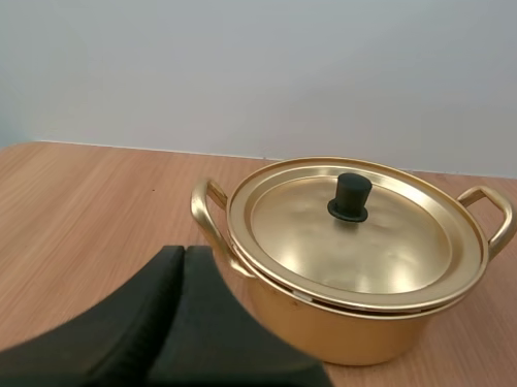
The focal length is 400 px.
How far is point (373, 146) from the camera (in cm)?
47.5
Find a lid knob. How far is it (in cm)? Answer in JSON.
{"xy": [348, 206], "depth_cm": 25.9}
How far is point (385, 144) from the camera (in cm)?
47.3
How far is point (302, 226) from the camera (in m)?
0.258
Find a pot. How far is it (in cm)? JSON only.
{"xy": [352, 251], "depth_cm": 23.8}
